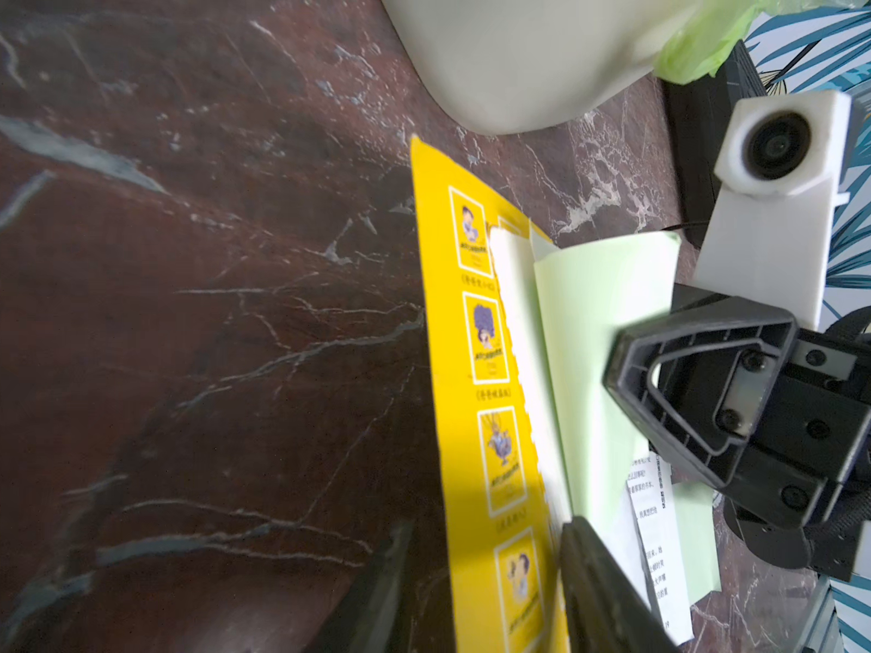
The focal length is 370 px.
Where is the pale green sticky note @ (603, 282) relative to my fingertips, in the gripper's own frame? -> right: 1.3 inches, then up: 2.0 inches, then forward: 1.3 inches
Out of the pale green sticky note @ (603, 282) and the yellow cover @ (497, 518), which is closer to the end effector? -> the yellow cover
